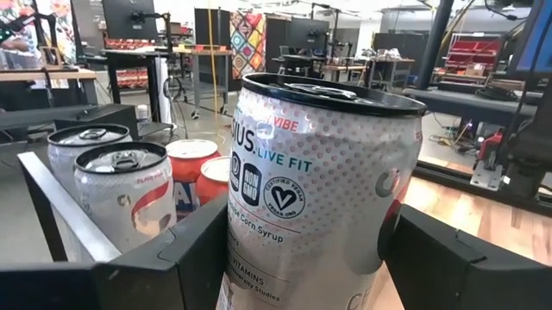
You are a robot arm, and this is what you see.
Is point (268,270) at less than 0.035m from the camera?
nope
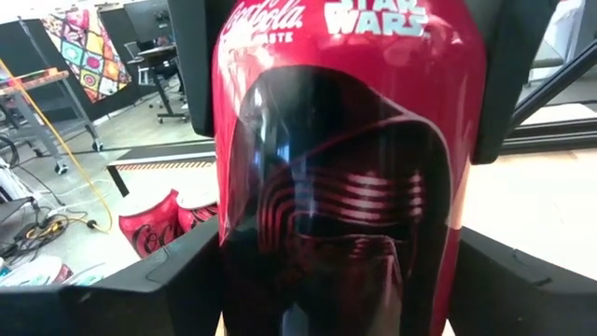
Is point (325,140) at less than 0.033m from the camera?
nope
